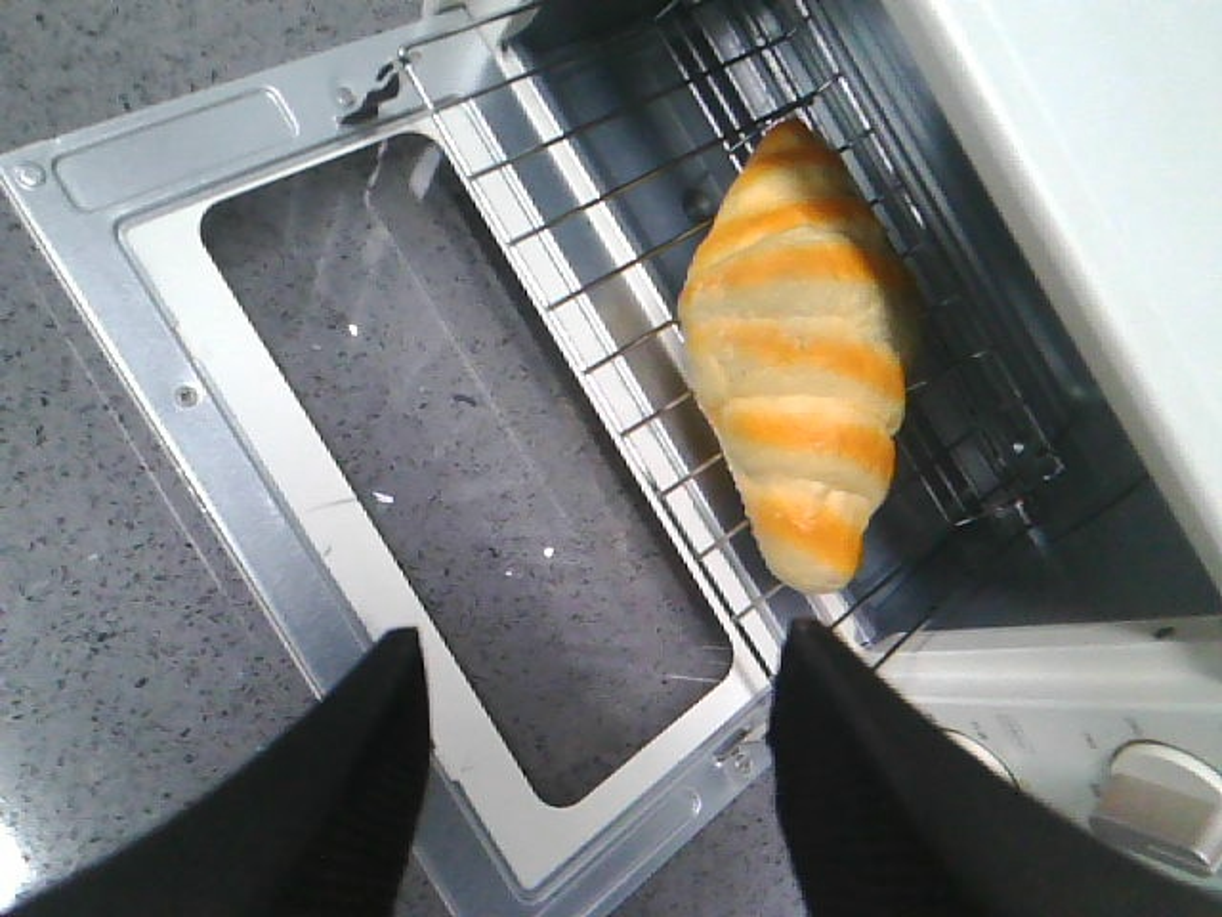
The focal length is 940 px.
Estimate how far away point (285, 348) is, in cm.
32.7
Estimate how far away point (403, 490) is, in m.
0.335
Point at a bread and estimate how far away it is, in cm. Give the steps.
Pixel: (795, 304)
Opposite edges: (700, 403), (911, 313)
Size in the image = √((911 - 700)² + (403 - 313)²) = 229 px
True size ≈ 7.0 cm
Depth = focal length · true size / size in the image = 940 · 7.0 / 229 = 28.7 cm
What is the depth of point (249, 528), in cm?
27.9
